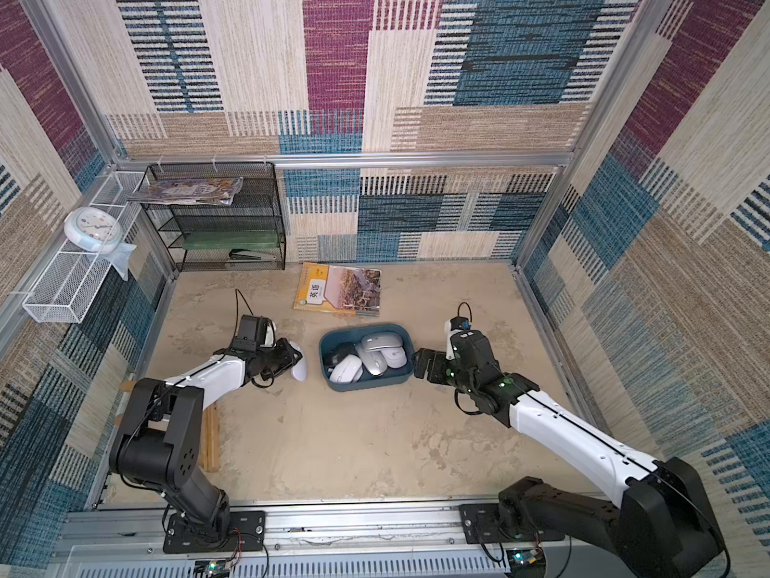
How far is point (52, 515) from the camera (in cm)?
73.5
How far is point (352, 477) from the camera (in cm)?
81.8
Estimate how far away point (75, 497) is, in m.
0.797
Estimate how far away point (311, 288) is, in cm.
115.0
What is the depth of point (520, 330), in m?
1.064
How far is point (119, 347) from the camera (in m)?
0.966
